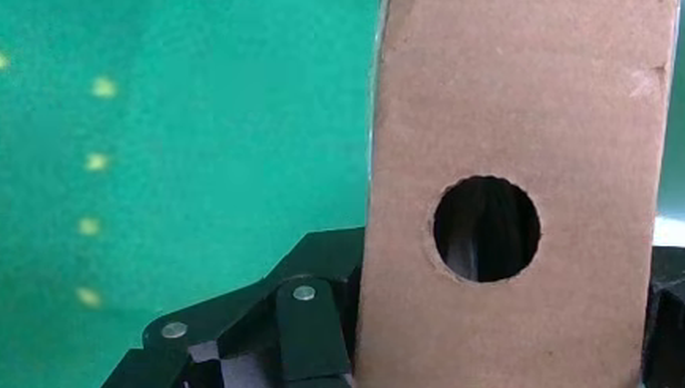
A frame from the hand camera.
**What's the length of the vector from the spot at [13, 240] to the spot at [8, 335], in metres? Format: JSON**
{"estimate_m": 0.062}

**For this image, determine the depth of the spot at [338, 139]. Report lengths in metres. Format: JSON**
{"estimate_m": 0.539}

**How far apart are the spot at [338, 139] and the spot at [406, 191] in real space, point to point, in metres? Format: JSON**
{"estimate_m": 0.424}

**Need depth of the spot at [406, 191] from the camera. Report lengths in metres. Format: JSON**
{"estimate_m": 0.118}

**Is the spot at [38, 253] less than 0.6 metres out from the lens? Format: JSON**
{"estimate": true}

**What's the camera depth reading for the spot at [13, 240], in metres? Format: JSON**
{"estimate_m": 0.489}

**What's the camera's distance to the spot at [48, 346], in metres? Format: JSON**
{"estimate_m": 0.489}

